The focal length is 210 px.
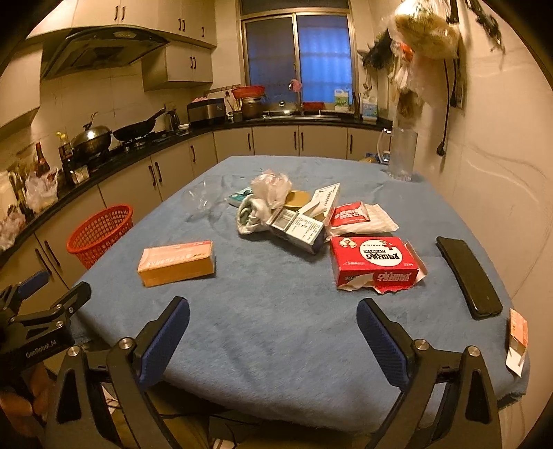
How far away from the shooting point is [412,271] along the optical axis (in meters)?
0.214

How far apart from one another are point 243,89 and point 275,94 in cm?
38.2

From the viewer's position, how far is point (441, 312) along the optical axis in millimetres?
184

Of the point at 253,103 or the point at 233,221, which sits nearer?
the point at 233,221

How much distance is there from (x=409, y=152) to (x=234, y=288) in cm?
59.1

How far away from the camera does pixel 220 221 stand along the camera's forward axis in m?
0.370

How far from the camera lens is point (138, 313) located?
20.9cm

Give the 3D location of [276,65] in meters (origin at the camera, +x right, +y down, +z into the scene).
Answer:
(0.041, -1.776, 1.637)

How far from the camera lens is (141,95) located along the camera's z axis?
1.243m

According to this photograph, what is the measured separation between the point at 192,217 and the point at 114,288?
0.201 m

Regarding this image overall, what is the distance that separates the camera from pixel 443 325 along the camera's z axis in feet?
0.556

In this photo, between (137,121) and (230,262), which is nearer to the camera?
(230,262)

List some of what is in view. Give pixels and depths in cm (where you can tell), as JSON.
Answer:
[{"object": "blue fuzzy cloth-covered table", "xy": [276, 328], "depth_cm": 19.8}, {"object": "red plastic mesh basket", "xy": [100, 233]}]

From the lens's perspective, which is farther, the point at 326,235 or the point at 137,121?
the point at 137,121

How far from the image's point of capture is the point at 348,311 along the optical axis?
0.208 m

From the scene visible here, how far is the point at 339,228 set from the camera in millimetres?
302

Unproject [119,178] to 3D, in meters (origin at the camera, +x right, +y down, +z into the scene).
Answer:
(-0.770, -0.302, 0.832)

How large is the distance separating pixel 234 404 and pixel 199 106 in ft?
6.280
